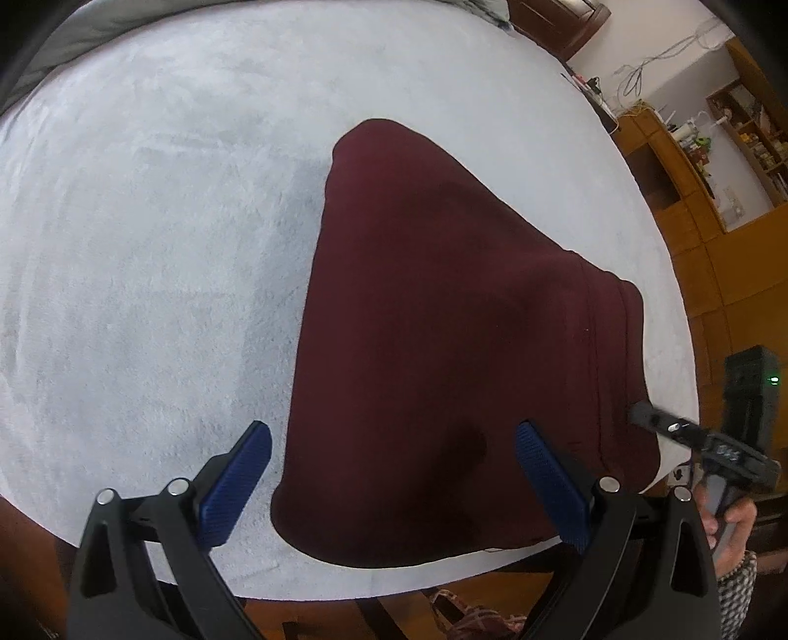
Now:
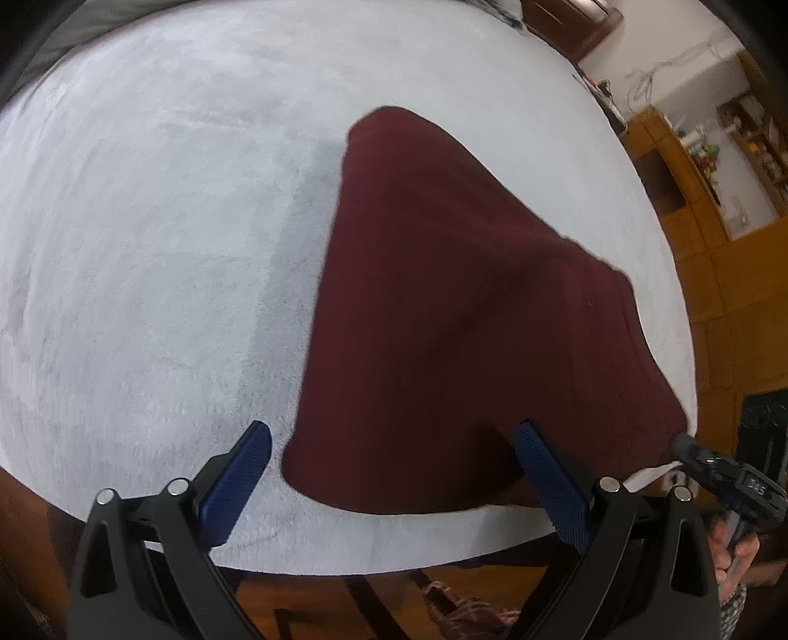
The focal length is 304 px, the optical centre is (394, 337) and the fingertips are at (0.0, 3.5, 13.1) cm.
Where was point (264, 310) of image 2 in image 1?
[251, 349]
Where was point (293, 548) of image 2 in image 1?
[294, 577]
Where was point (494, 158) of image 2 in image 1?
[486, 169]
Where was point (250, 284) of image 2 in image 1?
[236, 323]
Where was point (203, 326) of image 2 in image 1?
[192, 368]
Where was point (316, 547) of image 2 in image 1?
[317, 576]
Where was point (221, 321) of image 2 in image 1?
[210, 362]
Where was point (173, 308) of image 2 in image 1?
[160, 350]
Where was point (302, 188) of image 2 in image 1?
[285, 215]
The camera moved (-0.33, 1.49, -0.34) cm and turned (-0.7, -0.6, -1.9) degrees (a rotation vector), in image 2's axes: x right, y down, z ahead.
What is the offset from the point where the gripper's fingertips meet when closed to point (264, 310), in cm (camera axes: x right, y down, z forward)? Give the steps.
In image 1: (251, 349)
Lens distortion: small
Without the rotation = (251, 349) rotated by (0.7, 0.6, 1.9) degrees = (255, 341)
Parallax in y = 341 - 310 = 31 px
Pixels from centre = 341 - 337 = 4 px
Depth = (focal length · move down - pixels from centre · move ahead) / parallax = (304 · 1.49 - 4 · (-0.34)) / 31 = (452.96 - (-1.36)) / 31 = 454.32 / 31 = 14.7 cm
Right of the camera ≈ -6.7 cm
Down from the camera ≈ -1.4 cm
From the fingertips = (right, down, depth) - fingertips = (-6.7, -1.4, 14.7) - (0.0, 3.5, 13.1) = (-6.7, -4.9, 1.6) cm
Between the fingers? no
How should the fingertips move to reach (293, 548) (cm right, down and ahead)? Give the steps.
In image 1: (294, 577)
Lens distortion: too large to triangulate
Depth ≈ 11.7 cm
Right of the camera ≈ -5.0 cm
Down from the camera ≈ 10.4 cm
From the fingertips = (right, down, depth) - fingertips = (-5.0, 10.4, 11.7) - (0.0, 3.5, 13.1) = (-5.0, 6.9, -1.4) cm
Between the fingers? no
